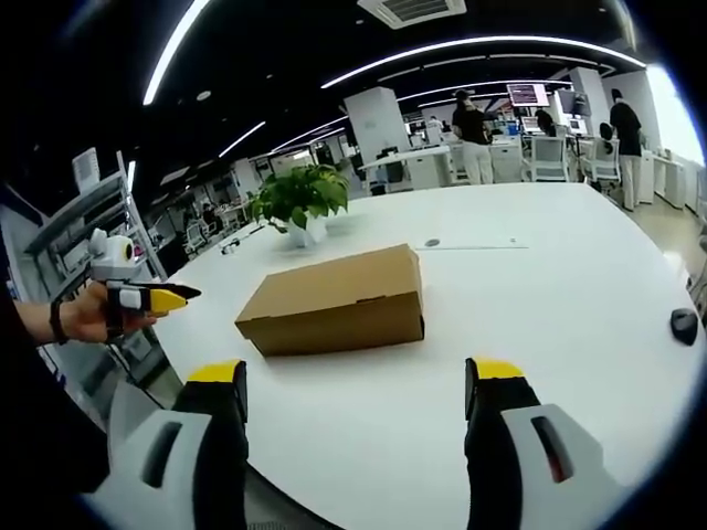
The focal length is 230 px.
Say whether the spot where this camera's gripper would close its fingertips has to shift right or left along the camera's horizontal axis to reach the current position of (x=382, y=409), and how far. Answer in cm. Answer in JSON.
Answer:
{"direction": "right", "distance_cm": 2.3}

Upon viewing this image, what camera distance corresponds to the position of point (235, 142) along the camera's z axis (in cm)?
501.4

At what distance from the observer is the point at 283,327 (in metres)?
0.336

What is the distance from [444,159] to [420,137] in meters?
2.324

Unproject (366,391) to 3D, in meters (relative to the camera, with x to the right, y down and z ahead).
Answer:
(0.015, 0.174, 0.276)

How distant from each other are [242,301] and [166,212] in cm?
648.1

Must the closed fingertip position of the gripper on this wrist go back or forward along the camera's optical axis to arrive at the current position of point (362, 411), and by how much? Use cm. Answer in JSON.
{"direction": "forward", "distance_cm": 12.2}

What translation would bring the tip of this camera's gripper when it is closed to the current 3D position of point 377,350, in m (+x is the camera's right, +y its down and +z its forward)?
(0.023, 0.082, 0.209)

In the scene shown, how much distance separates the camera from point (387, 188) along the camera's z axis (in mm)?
4517

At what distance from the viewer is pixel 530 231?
0.472m

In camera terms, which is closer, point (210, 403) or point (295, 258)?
point (210, 403)

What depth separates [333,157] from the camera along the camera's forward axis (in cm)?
581.1

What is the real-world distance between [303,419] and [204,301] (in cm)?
64.4

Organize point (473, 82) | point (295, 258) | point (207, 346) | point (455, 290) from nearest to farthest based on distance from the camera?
point (455, 290) < point (207, 346) < point (295, 258) < point (473, 82)

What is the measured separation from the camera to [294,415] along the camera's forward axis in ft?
0.865

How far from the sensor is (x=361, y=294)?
0.313m

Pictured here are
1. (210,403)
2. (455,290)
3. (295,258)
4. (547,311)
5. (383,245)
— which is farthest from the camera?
(295,258)

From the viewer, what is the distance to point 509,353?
0.243 meters

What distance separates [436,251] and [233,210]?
231.53 inches

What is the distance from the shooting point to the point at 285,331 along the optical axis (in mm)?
341

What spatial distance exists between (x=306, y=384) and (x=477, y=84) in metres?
6.663

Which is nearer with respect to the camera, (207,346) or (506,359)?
(506,359)

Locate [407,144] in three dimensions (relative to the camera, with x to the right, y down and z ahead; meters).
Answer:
(1.271, -2.851, 5.077)

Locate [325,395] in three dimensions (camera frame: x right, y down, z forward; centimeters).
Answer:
(-4.1, 18.9, 28.6)

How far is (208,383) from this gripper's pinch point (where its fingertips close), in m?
0.091

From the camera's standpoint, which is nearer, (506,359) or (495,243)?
(506,359)

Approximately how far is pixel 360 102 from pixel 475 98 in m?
3.128
